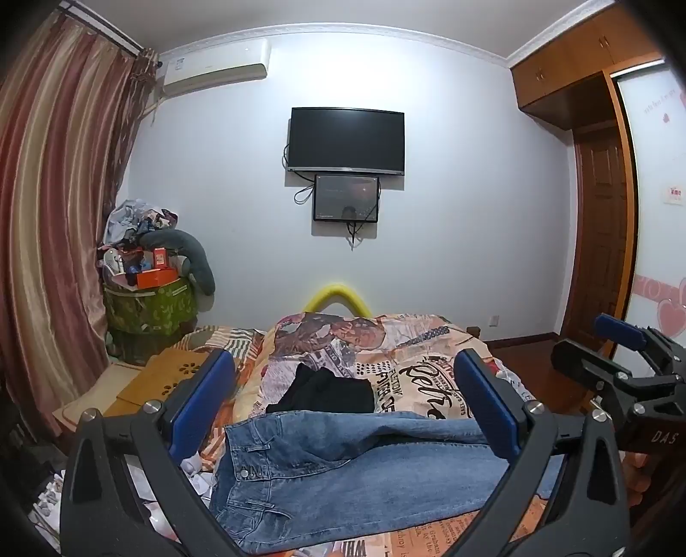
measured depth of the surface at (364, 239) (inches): 66
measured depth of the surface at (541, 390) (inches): 50
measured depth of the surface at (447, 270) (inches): 69
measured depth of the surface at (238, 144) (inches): 60
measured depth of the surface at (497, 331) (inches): 75
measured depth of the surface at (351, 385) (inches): 29
